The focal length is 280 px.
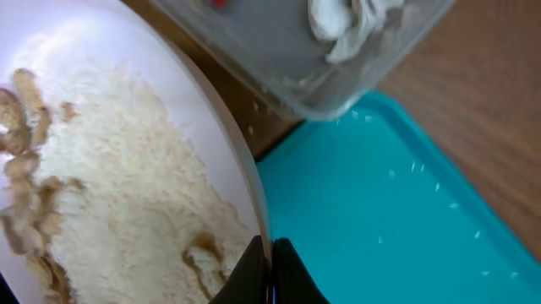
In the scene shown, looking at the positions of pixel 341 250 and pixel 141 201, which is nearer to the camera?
pixel 141 201

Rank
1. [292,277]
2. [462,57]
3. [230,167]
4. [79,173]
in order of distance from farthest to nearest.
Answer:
[462,57] → [79,173] → [230,167] → [292,277]

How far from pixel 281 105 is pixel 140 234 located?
0.175 metres

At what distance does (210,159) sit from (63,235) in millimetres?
95

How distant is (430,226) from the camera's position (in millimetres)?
268

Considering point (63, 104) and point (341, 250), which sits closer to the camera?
point (63, 104)

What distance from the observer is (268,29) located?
0.833ft

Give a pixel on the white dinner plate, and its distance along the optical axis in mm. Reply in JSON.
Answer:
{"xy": [196, 122], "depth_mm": 110}

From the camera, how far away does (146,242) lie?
126 millimetres

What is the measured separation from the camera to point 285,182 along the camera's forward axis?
270mm

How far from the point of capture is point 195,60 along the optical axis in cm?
26.4

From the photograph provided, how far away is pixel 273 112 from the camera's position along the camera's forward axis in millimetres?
264

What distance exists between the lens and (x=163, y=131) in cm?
11.6

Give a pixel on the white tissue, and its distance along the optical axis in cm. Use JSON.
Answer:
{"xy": [338, 26], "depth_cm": 22.5}

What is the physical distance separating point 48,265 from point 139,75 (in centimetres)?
11.7

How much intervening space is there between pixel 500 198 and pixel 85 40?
35.0cm

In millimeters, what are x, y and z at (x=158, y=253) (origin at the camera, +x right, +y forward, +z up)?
(-52, 125, -46)

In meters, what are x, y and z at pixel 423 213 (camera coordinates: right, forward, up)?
(0.149, 0.267, -0.059)

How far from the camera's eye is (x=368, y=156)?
26.3 cm
